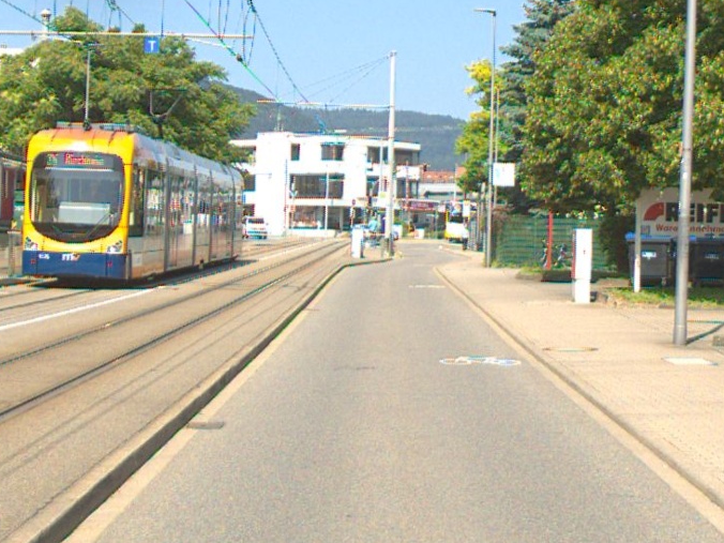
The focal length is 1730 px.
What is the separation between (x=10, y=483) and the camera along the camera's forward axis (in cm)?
931

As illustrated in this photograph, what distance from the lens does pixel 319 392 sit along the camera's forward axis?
16210 mm

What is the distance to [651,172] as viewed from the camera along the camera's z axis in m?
34.2

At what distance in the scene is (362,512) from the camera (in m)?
9.29

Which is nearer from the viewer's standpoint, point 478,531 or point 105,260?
point 478,531

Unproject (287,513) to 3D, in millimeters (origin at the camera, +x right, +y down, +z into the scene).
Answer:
(-394, 1231, 9267)

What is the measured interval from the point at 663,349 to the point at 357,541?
1358 cm

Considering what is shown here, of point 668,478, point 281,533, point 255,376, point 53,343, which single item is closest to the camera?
point 281,533

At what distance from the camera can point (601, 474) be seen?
10781mm

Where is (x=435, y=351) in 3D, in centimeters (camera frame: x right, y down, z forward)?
(92, 97, 2184)

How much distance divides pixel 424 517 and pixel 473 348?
44.1 feet

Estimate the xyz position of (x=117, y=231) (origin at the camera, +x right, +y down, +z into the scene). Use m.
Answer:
(-5.16, -0.80, 36.54)

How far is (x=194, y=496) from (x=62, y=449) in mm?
1378

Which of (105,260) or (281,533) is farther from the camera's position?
(105,260)

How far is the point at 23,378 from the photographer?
50.9 ft

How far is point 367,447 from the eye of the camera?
1198cm

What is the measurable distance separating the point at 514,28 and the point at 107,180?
3695 centimetres

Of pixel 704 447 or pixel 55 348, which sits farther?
pixel 55 348

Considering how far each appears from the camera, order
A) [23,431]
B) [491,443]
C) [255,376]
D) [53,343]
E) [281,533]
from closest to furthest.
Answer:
[281,533] < [23,431] < [491,443] < [255,376] < [53,343]

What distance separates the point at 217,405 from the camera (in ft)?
49.2

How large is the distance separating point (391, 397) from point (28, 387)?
127 inches

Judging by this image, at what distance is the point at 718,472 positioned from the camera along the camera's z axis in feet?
34.5

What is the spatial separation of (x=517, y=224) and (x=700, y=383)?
48.0m
